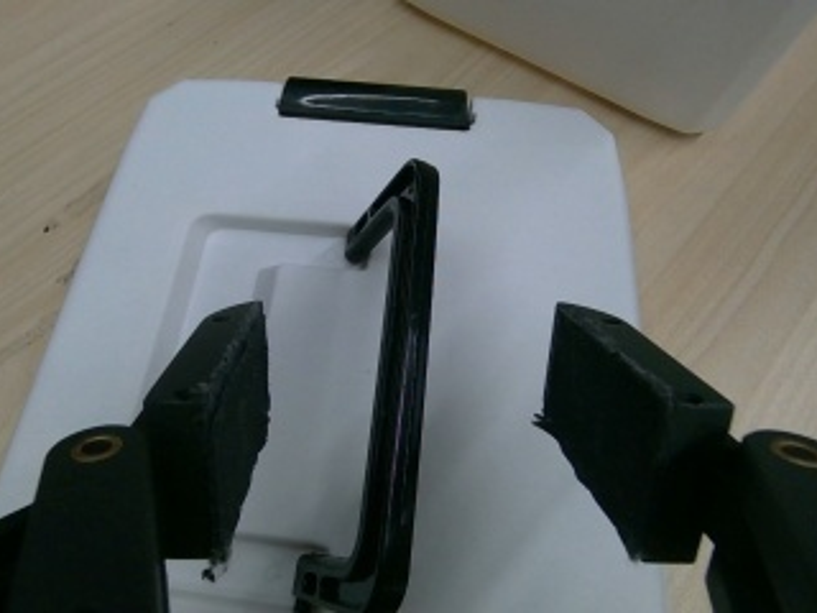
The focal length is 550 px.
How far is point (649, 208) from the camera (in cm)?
21.3
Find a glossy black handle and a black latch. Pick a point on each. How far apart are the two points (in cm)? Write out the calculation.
Glossy black handle: at (399, 384), depth: about 11.2 cm
Black latch: at (374, 103), depth: about 19.8 cm
Difference across the image: about 8.8 cm
Depth difference = 19.8 - 11.2 = 8.6 cm
Total distance = sqrt(difference across the image^2 + depth difference^2) = sqrt(8.8^2 + 8.6^2) = 12.3 cm
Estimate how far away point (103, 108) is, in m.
0.242
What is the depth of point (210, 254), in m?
0.183
